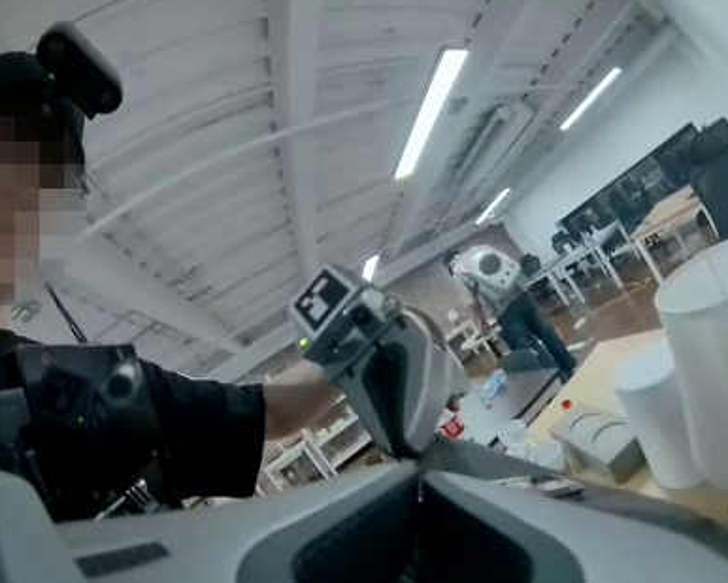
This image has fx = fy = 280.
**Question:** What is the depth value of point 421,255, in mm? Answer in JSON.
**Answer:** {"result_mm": 4778}

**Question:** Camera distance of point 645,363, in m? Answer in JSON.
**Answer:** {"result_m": 0.287}

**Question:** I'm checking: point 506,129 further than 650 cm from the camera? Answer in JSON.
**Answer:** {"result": false}

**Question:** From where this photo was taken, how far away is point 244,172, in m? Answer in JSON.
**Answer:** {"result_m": 2.377}

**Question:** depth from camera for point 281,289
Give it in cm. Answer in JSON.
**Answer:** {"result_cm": 446.3}

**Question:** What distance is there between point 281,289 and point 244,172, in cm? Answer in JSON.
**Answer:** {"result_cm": 232.0}

